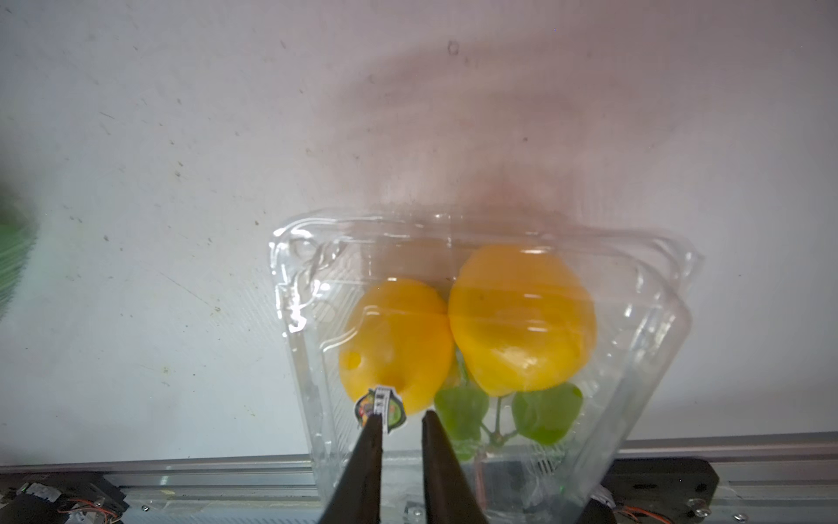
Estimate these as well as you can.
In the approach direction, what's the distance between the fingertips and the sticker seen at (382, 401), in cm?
2.2 centimeters.
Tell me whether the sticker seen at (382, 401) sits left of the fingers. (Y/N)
Y
